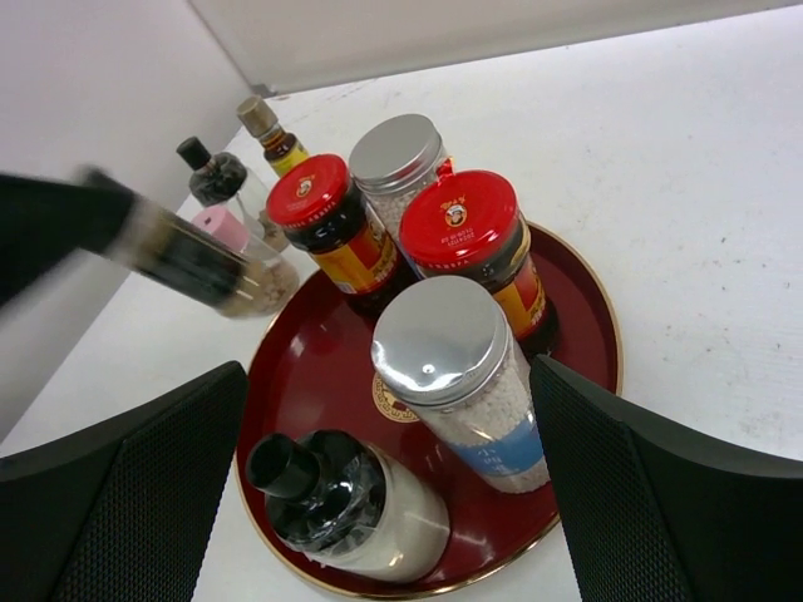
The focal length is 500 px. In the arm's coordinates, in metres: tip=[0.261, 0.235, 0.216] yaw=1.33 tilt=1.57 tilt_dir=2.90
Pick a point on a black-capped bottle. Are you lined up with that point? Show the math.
Black-capped bottle: pixel (344, 504)
Where the gripper would land if lowered vertically: (535, 527)
Gap right in the image: about -0.063 m
Gap up in the image: about -0.007 m (measured parallel to the ground, though from here the point appears above the landing spot)
Image right, in the arm's axes = (cos(yaw), sin(yaw)) = (cos(1.33), sin(1.33)) = (0.238, 0.971)
Image up, in the arm's axes = (-sin(yaw), cos(yaw)) = (-0.971, 0.238)
Move = gap right * image right + gap up * image up = -0.063 * (0.238, 0.971) + (-0.007) * (-0.971, 0.238) = (-0.008, -0.063) m
New position = tip + move = (0.261, 0.235) + (-0.008, -0.063) = (0.253, 0.172) m
Distance to move = sqrt((-0.008)^2 + (-0.063)^2) = 0.064 m
Lined up (within 0.02 m)? 0.064 >= 0.02, so no
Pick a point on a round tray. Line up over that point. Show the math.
Round tray: pixel (314, 381)
Where the gripper would land if lowered vertically: (535, 527)
Gap right in the image: about -0.167 m
Gap up in the image: about 0.142 m
Image right, in the arm's axes = (cos(yaw), sin(yaw)) = (cos(1.33), sin(1.33)) = (0.238, 0.971)
Image up, in the arm's axes = (-sin(yaw), cos(yaw)) = (-0.971, 0.238)
Move = gap right * image right + gap up * image up = -0.167 * (0.238, 0.971) + 0.142 * (-0.971, 0.238) = (-0.178, -0.128) m
New position = tip + move = (0.261, 0.235) + (-0.178, -0.128) = (0.083, 0.107) m
Distance to move = sqrt((-0.178)^2 + (-0.128)^2) = 0.219 m
Already lined up (within 0.02 m)? 0.219 >= 0.02, so no
